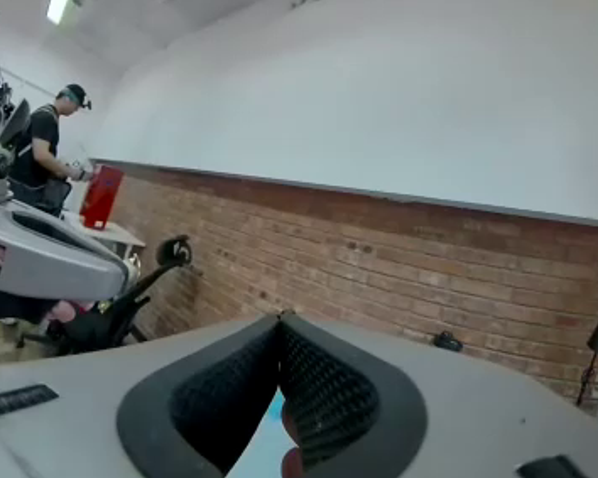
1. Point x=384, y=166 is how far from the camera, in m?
0.995m
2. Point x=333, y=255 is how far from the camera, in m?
1.161m
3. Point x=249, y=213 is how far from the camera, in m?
1.495m
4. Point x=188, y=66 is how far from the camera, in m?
2.343m
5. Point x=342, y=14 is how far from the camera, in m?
1.345m
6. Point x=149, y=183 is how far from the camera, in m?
2.342m
